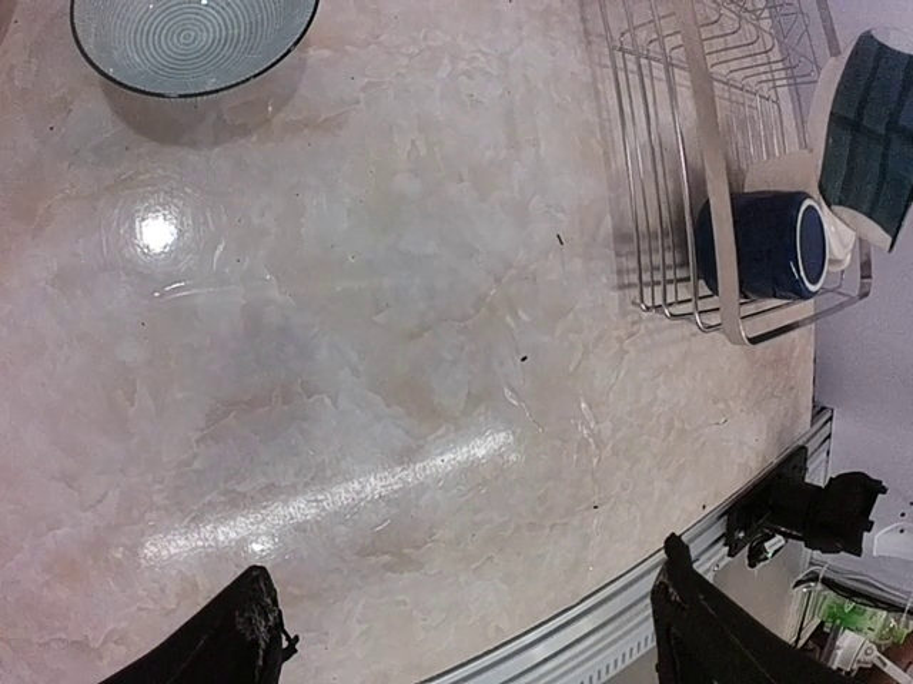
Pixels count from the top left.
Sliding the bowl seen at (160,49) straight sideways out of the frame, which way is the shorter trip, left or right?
left
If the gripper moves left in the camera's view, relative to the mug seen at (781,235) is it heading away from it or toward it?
away from it
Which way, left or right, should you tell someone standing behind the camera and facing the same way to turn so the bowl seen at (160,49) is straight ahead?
left
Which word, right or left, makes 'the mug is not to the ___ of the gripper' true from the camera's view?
left
